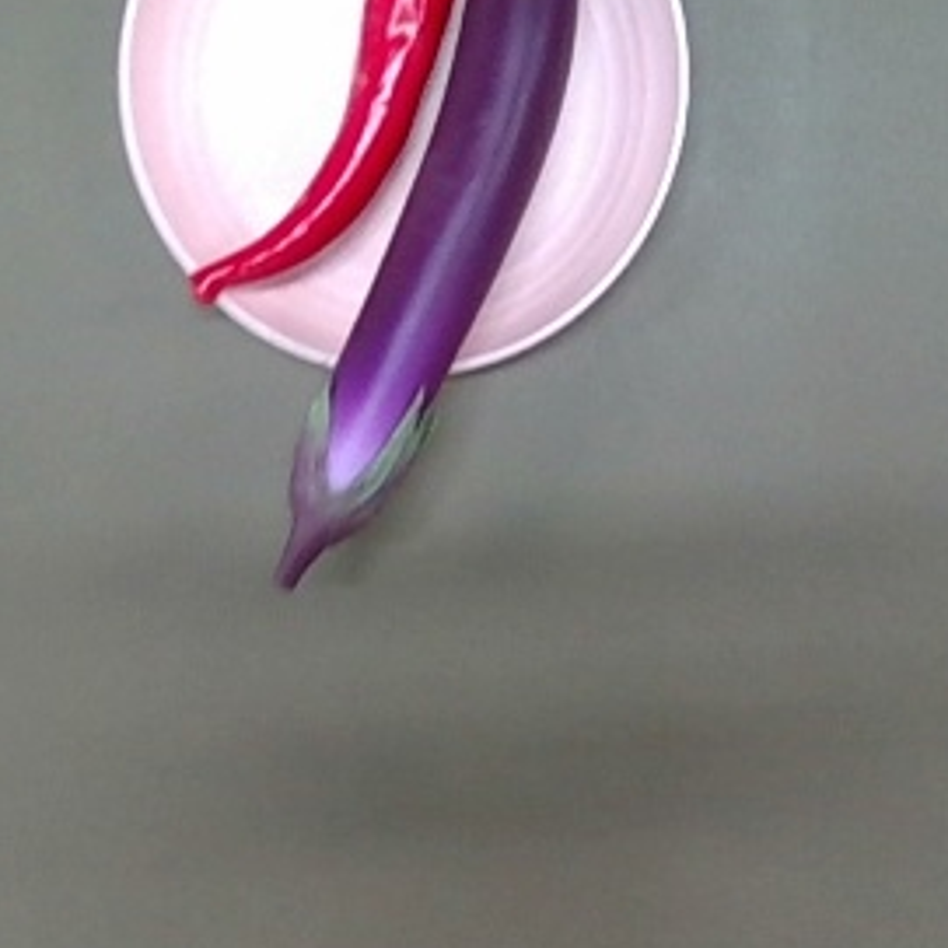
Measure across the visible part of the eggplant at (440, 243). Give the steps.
Real span: about 3.5 cm
Edge pixels: (398, 228), (500, 265)
Span in the image = sqrt((500 - 398)^2 + (265 - 228)^2) = 109 px
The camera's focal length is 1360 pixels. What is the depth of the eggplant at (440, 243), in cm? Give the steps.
Distance from the camera = focal length * real span / span in the image = 1360 * 3.5 / 109 = 43.7 cm
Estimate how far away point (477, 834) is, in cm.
54.7
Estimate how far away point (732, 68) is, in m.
0.481
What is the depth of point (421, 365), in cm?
44.5
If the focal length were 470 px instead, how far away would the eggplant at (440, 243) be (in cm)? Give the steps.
Distance from the camera = focal length * real span / span in the image = 470 * 3.5 / 109 = 15.1 cm
